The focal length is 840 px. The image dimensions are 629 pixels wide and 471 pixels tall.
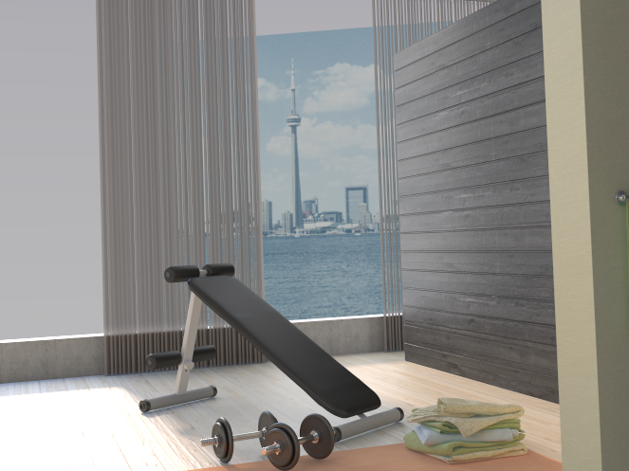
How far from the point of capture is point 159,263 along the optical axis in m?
5.76

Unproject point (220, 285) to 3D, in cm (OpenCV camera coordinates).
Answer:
(-48, 26, 432)

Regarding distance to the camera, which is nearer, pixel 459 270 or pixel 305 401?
pixel 305 401

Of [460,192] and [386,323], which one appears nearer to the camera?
[460,192]

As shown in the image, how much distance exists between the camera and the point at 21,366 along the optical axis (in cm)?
554

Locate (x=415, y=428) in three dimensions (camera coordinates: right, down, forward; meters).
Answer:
(0.41, 0.78, 3.43)

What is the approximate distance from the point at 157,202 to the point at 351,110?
30.1m

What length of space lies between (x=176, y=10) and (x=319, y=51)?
30.4m

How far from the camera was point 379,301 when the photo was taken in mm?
35195

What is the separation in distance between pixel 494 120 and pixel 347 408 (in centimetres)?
190

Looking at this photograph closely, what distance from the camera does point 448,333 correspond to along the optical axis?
5.26 metres

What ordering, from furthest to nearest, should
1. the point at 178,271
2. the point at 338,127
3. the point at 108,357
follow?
1. the point at 338,127
2. the point at 108,357
3. the point at 178,271

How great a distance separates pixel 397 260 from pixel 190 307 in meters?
2.31

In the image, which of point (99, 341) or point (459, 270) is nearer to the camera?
point (459, 270)

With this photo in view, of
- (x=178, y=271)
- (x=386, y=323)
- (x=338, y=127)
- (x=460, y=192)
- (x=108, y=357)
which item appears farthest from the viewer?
(x=338, y=127)

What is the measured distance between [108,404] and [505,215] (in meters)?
2.40

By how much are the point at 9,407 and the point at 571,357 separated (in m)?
3.22

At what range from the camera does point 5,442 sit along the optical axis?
382 centimetres

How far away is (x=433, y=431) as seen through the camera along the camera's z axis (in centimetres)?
324

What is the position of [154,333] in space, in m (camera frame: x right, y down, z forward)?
(-1.09, 0.66, 5.75)

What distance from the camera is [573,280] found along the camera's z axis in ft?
8.59

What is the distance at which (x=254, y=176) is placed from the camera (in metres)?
6.01

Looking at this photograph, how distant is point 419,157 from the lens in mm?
5538
